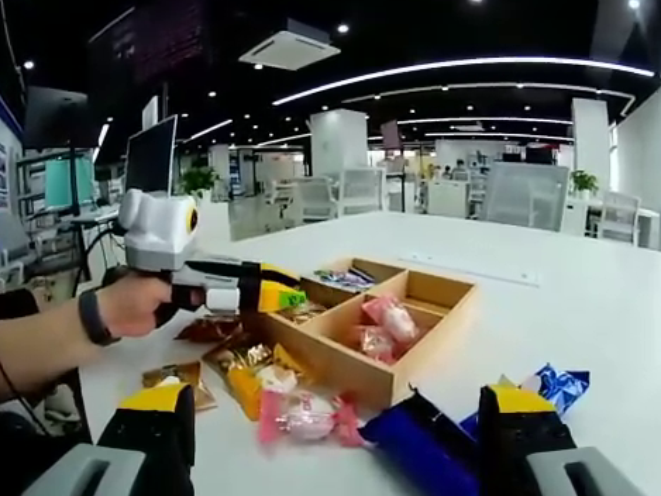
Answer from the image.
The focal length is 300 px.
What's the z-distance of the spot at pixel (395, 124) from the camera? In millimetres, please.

around 3232 mm

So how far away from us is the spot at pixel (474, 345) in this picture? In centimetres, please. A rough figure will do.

around 28 cm

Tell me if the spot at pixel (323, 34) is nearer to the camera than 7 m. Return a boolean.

true

